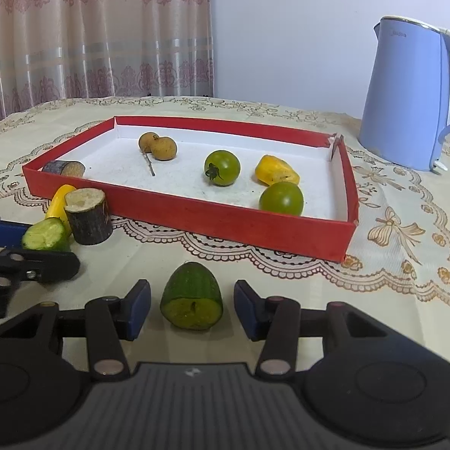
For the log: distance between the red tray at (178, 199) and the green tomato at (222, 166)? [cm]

7.9 centimeters

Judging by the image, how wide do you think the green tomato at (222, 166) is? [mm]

34 millimeters

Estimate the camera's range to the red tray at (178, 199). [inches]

7.7 inches

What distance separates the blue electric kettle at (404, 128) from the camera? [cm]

31.7 centimeters

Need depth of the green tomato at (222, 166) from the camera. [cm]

25.7 centimeters

